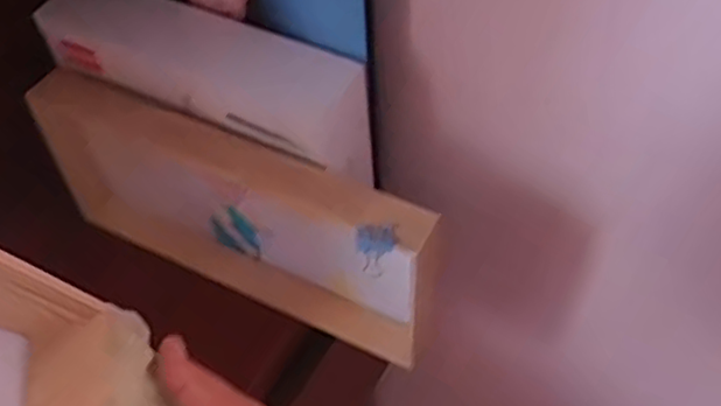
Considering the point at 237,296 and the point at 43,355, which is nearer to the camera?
the point at 43,355

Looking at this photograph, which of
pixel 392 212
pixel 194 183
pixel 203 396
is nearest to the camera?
pixel 203 396

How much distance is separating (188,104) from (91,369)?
1.084ft

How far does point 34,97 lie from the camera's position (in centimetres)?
67.7

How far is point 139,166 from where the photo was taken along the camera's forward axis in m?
0.696

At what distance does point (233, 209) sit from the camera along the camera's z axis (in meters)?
0.673

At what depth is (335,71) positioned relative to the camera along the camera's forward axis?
1.935 feet

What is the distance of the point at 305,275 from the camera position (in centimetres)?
69.6

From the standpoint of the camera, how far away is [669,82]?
16.81 inches

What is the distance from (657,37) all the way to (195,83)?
35.7 cm

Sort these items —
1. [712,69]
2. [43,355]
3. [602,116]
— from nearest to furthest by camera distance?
[43,355] → [712,69] → [602,116]

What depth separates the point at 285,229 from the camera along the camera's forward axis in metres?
0.648

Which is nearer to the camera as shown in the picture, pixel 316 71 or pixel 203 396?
pixel 203 396

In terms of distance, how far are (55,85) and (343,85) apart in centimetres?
26.9

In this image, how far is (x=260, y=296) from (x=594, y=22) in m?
0.413

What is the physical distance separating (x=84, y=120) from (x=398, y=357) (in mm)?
354

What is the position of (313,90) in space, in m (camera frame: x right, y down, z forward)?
(-0.038, -0.091, 0.609)

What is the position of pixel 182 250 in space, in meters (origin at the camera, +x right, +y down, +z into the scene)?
(-0.173, 0.046, 0.731)

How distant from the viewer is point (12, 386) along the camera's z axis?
1.018 feet

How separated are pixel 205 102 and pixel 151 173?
0.122 m

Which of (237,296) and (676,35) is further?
(237,296)

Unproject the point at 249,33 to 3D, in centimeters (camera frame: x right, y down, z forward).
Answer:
(-9.0, -13.8, 61.0)

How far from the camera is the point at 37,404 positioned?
306mm
